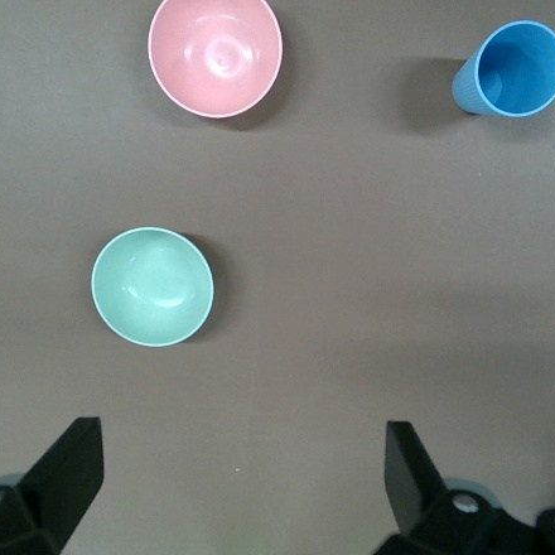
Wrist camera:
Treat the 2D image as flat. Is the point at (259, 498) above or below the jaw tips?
below
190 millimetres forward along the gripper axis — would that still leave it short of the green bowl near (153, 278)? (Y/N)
Y
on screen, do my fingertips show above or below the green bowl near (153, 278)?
below
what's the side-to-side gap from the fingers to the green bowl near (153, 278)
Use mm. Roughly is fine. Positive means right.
-137
